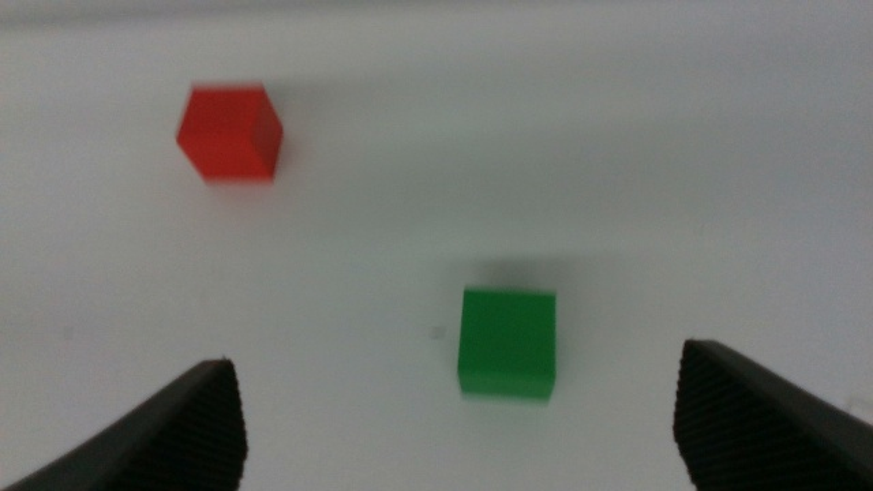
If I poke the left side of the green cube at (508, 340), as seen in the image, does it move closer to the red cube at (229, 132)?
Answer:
no
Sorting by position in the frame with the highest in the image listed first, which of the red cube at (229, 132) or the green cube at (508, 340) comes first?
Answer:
the red cube
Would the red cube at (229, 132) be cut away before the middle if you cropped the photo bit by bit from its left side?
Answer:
yes
